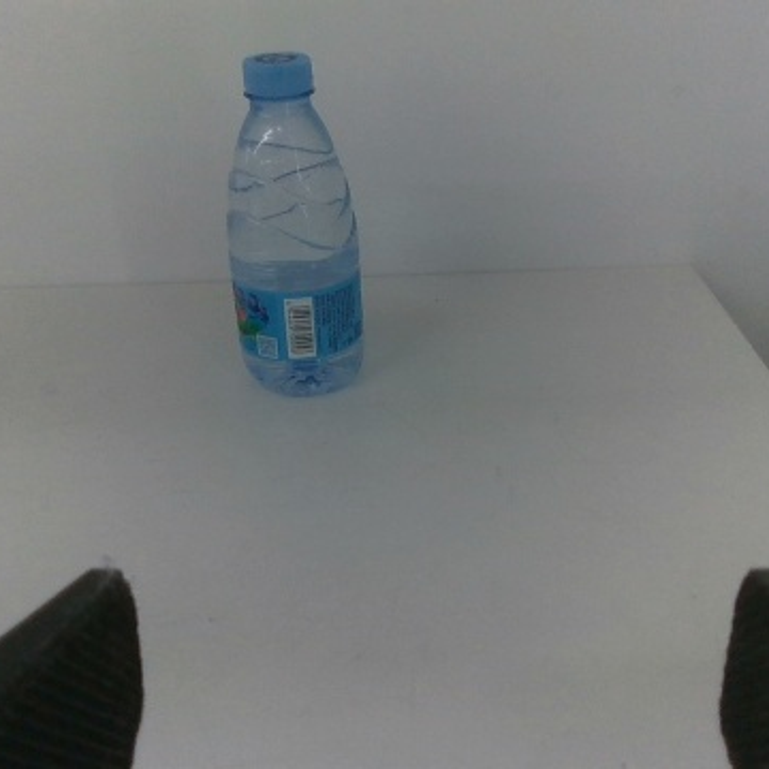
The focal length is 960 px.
To line up with the bottle near (289, 221), the gripper must shift left.
In the gripper's forward direction, the gap from the tips to the bottle near (289, 221) measures 14.2 inches.
